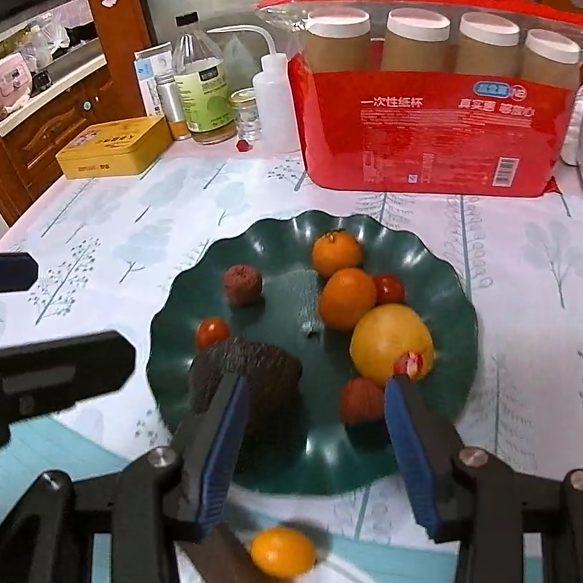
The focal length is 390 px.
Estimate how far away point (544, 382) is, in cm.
24.4
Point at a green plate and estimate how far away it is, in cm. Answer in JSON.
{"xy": [322, 456], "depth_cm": 22.5}
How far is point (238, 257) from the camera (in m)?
0.335
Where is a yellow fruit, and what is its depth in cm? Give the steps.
Position in the image: (389, 331)
Edge pixels: (350, 353), (430, 335)
Size in pixels = √((430 - 350)² + (353 - 335)²) = 82 px
True size ≈ 5.2 cm
Depth = focal length × true size / size in pixels = 390 × 5.2 / 82 = 24.7 cm
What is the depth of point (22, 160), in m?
1.014
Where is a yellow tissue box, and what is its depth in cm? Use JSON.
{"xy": [109, 149], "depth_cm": 47.1}
